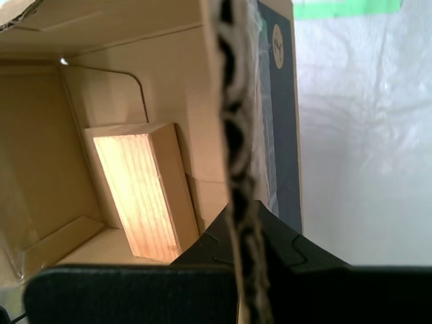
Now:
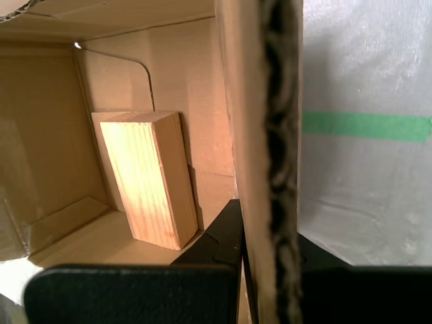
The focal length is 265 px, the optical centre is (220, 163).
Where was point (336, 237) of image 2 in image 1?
[331, 229]
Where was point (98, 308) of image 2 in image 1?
on the gripper
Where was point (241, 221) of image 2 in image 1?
on the gripper
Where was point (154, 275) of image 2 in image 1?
on the gripper
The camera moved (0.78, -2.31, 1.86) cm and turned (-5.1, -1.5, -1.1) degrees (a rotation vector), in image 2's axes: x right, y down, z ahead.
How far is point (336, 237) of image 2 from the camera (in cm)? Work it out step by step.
Same point in image 1: (331, 229)
Lens distortion: small
With the camera's turn undone = (331, 229) rotated by (5.1, 1.5, 1.1) degrees = (336, 207)
Parallax in y = 207 - 237 = -30 px
Pixels from centre = 207 - 163 = 44 px
Depth = (focal length * move down - pixels from centre * move ahead) / parallax = (265 * (-2.31) - 44 * 1.86) / (-30) = (-612.15 - 81.84) / (-30) = -693.99 / (-30) = 23.1 cm
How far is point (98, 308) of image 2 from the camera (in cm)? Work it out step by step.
Same point in image 1: it moves with the camera, so can't triangulate
Depth ≈ 3.7 cm
